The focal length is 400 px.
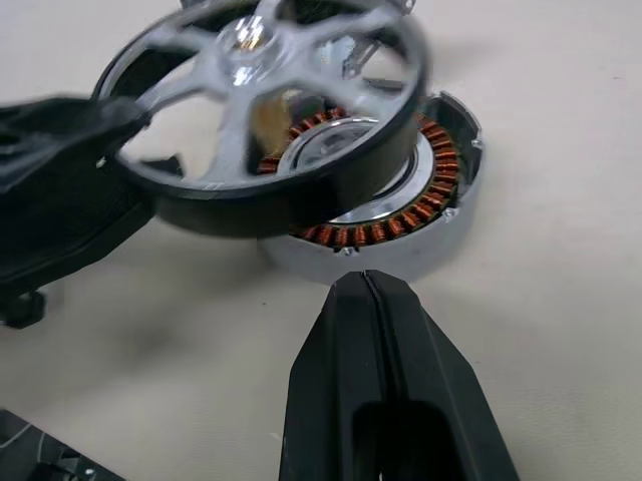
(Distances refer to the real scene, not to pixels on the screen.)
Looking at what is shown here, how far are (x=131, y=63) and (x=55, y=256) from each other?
0.057 m

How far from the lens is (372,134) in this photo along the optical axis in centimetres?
8.5

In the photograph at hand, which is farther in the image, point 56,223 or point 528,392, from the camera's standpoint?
point 528,392

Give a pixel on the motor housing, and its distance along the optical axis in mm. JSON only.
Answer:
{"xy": [401, 215], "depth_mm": 132}

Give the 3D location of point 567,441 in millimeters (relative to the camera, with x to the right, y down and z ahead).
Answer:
(68, 55, 106)

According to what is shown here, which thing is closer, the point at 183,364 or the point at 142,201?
the point at 142,201

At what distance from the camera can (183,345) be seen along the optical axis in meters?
0.144

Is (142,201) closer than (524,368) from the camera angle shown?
Yes

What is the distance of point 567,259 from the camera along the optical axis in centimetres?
13.6

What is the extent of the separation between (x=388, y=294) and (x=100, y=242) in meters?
0.073

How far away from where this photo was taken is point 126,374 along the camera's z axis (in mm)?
142

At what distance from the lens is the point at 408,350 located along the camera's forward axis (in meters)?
0.064

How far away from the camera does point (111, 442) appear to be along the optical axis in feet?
0.425

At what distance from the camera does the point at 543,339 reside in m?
0.122

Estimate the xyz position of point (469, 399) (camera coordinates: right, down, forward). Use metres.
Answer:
(0.024, 0.024, 0.060)

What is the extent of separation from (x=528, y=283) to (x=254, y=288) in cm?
9.8

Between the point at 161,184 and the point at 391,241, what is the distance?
0.071 metres

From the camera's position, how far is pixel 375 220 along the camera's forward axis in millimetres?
134

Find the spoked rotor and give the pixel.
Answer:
(266,109)
